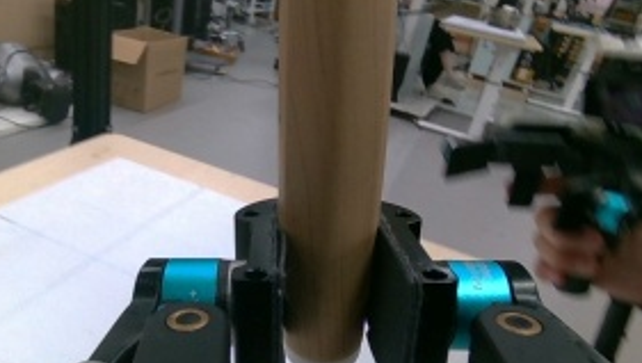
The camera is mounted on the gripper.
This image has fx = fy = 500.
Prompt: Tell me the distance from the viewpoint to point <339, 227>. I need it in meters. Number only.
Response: 0.093

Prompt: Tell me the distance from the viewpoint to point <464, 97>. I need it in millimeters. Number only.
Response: 4230

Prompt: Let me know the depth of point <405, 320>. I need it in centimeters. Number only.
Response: 8.1

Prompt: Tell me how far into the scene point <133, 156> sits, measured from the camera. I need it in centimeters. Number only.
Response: 67.3

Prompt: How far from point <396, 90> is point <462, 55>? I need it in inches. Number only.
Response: 36.7

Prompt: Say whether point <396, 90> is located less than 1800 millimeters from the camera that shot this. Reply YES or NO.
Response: NO

